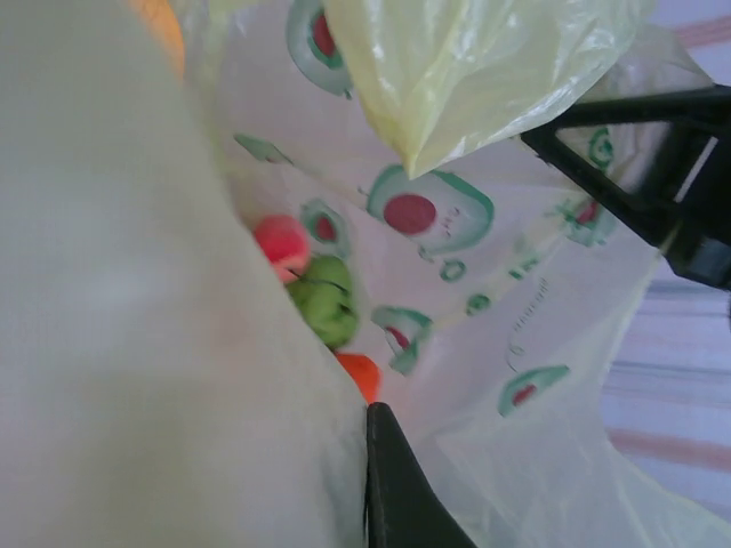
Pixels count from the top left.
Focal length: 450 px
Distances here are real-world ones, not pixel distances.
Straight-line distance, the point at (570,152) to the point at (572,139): 8 mm.
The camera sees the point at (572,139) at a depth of 224 mm.
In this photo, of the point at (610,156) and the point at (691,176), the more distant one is the point at (610,156).
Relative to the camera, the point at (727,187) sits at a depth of 162 mm.
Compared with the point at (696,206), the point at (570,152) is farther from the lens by 49 mm.
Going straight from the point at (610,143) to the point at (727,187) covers 62 mm.
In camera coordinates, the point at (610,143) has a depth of 214 mm.
